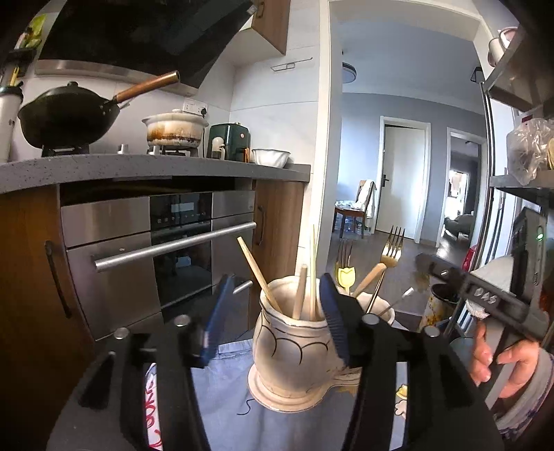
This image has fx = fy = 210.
[request] I'm trying to figure out if the surface at 354,123 or the cloth-covered bench at 221,398 is closer to the camera. Which?
[reply] the cloth-covered bench at 221,398
[request] Where along the depth axis is the surface at 363,95, counting from the camera? No need to be exact.
[reply] 10 ft
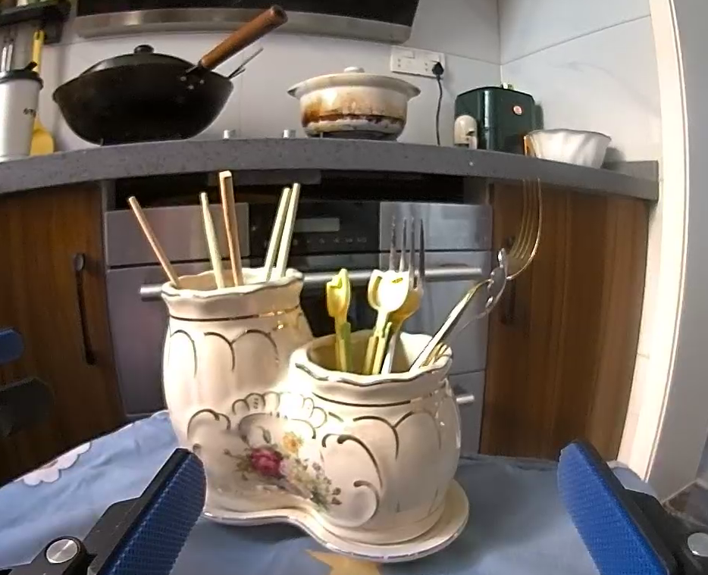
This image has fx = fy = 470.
[request] I'm trying to figure out if the surface at 556,357 or the white double holder at 308,422 is closer to the camera. Which?
[reply] the white double holder at 308,422
[request] Where along the depth axis is the surface at 453,173, counting from the camera? No need to be exact.
[reply] 2 ft
